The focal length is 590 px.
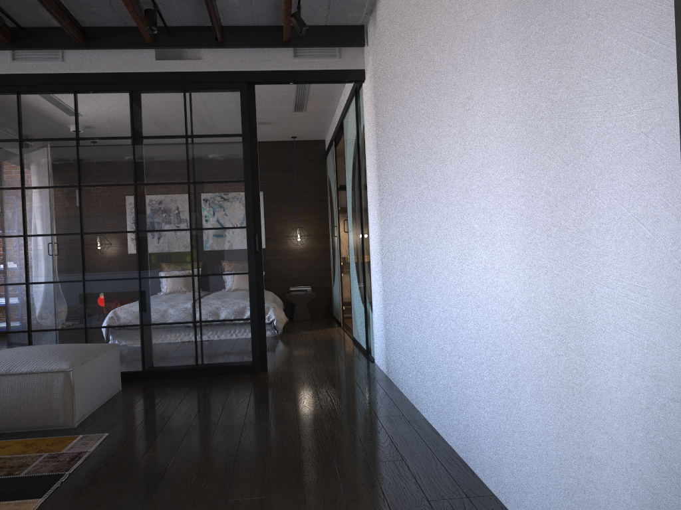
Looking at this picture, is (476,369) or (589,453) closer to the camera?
(589,453)

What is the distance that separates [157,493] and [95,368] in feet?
5.42

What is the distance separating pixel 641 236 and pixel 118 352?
3.95 metres

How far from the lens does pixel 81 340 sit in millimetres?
4658

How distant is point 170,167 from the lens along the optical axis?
473 cm

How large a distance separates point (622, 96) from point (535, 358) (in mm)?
834

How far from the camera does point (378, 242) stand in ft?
15.0

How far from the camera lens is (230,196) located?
4.77m

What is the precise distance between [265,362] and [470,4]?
336cm

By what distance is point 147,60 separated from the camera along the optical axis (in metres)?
4.68

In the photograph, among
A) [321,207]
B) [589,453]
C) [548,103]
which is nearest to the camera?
[589,453]

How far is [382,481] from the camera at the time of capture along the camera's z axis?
2389 mm

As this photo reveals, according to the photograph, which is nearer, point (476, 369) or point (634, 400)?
point (634, 400)

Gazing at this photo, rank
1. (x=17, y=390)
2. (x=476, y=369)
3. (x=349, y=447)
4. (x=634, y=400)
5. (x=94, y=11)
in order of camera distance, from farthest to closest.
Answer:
1. (x=94, y=11)
2. (x=17, y=390)
3. (x=349, y=447)
4. (x=476, y=369)
5. (x=634, y=400)

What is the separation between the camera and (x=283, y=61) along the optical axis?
188 inches

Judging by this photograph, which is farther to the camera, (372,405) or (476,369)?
(372,405)

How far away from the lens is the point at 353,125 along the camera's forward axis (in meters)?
5.64

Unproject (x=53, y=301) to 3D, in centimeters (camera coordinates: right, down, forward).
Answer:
(-226, 34, 464)

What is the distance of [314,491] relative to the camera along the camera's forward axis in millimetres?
2312

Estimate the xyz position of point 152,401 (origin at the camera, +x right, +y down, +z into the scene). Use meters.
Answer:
(-1.26, 0.96, 3.96)

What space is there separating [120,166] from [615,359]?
4209mm

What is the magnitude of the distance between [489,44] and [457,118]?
43cm

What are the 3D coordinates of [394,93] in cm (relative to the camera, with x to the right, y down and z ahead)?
(34, -104, 373)
